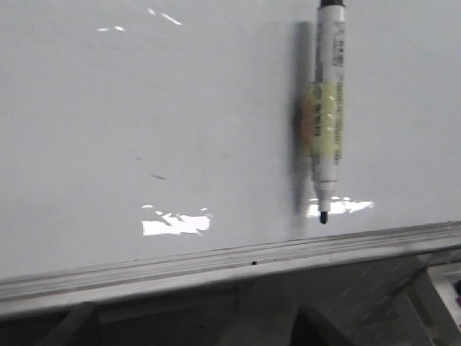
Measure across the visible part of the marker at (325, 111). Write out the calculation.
Physical span ≈ 1.7 cm
Edges: (315, 111), (343, 111)
Span in the image = 343 - 315 = 28 px
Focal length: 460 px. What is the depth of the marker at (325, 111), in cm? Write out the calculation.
Depth = focal length * physical span / span in the image = 460 * 1.7 / 28 = 27.9 cm
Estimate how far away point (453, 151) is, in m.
0.334
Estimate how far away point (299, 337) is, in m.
0.106
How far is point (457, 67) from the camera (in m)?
0.328
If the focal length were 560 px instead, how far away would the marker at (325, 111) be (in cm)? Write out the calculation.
Depth = focal length * physical span / span in the image = 560 * 1.7 / 28 = 34.0 cm
